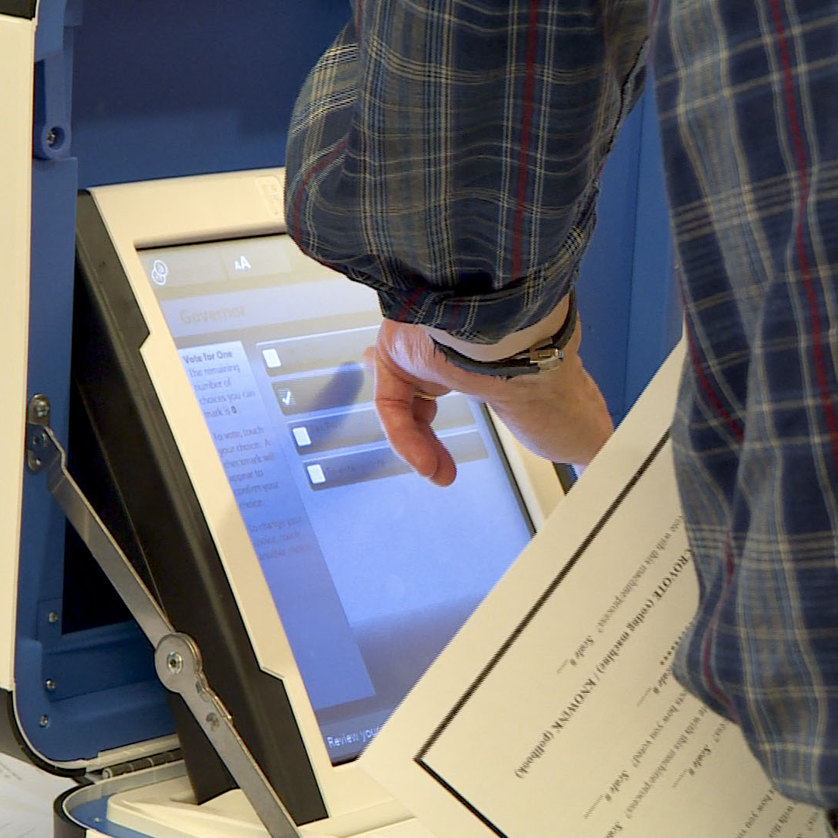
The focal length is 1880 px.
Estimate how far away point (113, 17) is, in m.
1.240
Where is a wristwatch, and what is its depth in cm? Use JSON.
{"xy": [523, 358], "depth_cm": 91.2}
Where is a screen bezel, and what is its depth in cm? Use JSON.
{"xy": [191, 431], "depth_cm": 94.2}
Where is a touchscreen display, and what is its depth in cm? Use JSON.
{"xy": [336, 476], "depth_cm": 100.4}
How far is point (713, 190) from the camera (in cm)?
62.2
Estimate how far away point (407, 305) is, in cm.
80.7
